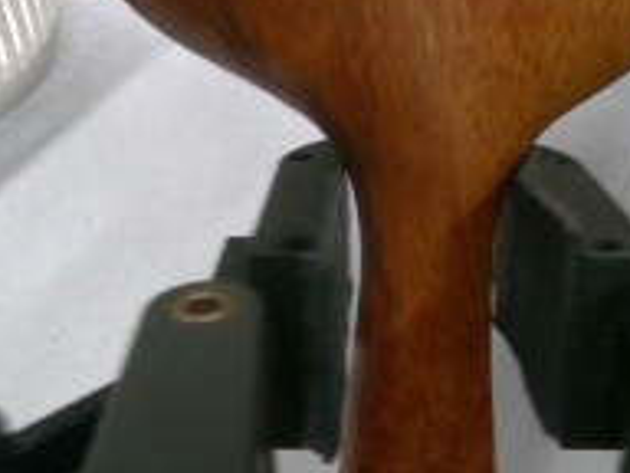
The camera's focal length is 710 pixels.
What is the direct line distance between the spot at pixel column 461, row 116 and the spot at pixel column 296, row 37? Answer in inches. 1.0in
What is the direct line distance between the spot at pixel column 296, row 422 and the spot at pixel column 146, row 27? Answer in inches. 8.6in
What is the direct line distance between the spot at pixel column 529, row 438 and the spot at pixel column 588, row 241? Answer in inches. 5.3in
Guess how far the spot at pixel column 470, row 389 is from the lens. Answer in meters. 0.086m
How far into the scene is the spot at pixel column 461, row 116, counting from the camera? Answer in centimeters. 9.7cm
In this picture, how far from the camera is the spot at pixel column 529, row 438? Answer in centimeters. 19.4cm
